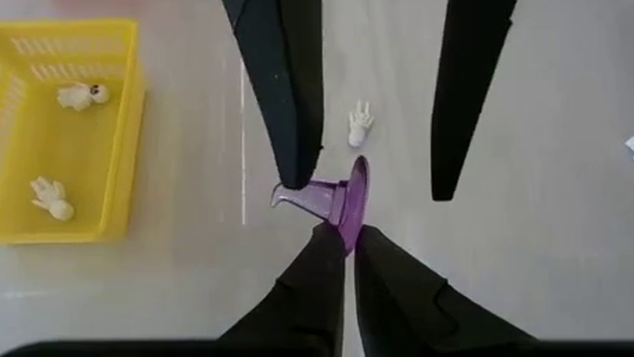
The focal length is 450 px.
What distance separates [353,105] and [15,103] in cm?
24.8

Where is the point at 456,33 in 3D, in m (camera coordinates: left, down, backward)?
(-0.025, -0.026, -0.081)

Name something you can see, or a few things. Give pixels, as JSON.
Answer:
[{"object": "purple witch hat", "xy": [339, 195]}]

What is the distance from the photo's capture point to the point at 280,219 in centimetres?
30.6

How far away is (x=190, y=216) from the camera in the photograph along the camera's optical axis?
30.5cm

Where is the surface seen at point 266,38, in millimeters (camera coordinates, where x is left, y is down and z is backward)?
(10, -28, -89)

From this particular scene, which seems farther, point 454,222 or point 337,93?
point 337,93

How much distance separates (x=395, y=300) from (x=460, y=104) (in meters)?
0.038

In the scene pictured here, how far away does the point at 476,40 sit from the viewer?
80 millimetres

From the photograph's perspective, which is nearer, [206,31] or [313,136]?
[313,136]

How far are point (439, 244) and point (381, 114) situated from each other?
104 mm

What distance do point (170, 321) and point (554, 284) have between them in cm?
24.6

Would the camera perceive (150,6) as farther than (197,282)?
Yes

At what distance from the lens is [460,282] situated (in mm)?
292

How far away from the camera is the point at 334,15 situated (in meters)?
0.370

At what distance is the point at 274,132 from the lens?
95mm

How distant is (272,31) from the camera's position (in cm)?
8.9

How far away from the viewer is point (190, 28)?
363mm
